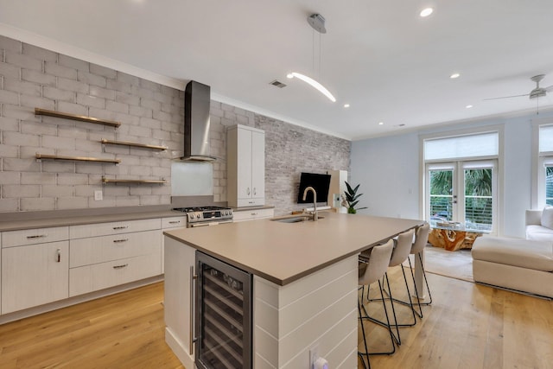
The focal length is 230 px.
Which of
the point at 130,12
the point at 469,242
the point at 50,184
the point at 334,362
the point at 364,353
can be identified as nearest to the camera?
the point at 334,362

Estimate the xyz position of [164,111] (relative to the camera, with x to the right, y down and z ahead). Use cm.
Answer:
(-163, -107, 341)

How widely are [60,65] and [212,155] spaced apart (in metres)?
2.07

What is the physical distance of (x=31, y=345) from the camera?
184 centimetres

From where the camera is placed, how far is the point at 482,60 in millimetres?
2850

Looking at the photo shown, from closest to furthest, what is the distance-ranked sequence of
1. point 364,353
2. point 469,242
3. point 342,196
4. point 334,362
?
point 334,362
point 364,353
point 469,242
point 342,196

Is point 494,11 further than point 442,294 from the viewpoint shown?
No

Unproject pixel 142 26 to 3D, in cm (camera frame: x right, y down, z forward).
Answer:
(-131, -154, 229)

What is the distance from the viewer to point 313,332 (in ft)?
3.67

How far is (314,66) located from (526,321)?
3.44 meters

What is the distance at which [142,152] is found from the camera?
321cm

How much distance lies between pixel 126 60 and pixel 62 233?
6.95 ft

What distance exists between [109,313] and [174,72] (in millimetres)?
2948

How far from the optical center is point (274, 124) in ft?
16.4

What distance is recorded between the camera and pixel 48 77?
2535mm

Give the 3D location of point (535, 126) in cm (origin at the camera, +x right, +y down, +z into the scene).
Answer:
(517, -116, 470)

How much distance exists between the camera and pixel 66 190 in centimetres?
265

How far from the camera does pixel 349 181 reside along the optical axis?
7.52 m

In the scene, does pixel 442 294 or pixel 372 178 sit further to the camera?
pixel 372 178

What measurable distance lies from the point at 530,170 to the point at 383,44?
4660 millimetres

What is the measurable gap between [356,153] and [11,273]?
7408mm

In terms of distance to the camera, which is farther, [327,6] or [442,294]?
[442,294]

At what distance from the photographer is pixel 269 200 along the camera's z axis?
4.90 metres
